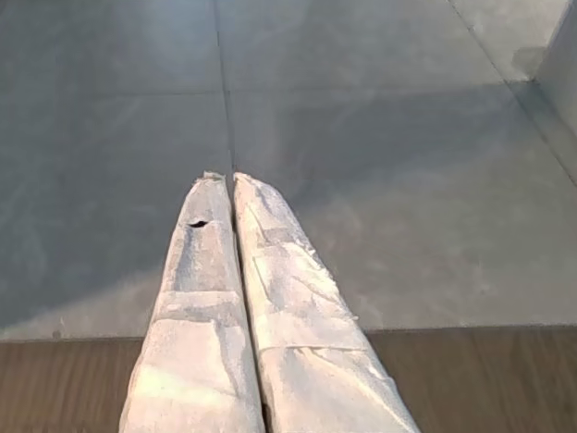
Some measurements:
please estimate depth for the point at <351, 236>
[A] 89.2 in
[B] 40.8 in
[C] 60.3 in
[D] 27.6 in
[B] 40.8 in
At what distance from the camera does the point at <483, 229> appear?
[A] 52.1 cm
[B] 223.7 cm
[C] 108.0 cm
[C] 108.0 cm
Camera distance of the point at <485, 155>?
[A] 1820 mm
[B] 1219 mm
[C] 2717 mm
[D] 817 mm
[B] 1219 mm
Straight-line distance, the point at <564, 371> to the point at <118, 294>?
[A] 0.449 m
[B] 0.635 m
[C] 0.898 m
[B] 0.635 m
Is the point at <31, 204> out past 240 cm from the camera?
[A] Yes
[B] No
[B] No
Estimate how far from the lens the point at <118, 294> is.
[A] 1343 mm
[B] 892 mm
[B] 892 mm
